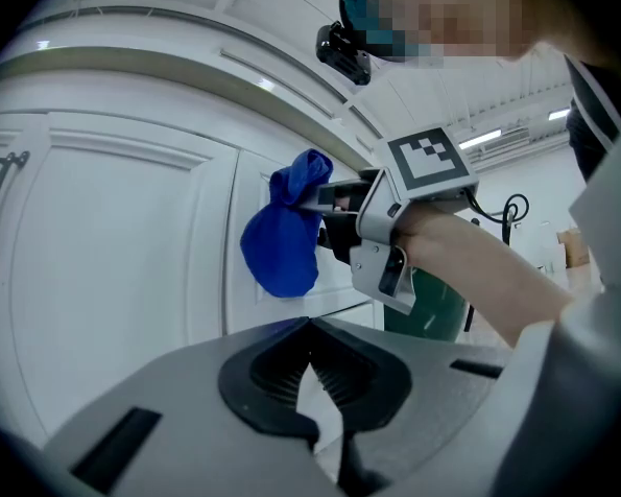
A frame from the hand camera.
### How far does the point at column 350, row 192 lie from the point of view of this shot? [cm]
Close to 14.2 centimeters.

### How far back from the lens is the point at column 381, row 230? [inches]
About 4.3 inches from the camera.

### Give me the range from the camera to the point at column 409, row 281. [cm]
It's 14.1 centimeters away.

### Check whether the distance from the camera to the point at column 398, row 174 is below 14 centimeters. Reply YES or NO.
YES.

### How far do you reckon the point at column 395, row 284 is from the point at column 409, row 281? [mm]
About 34 millimeters.

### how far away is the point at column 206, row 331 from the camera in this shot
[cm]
Roughly 13.2 centimeters.

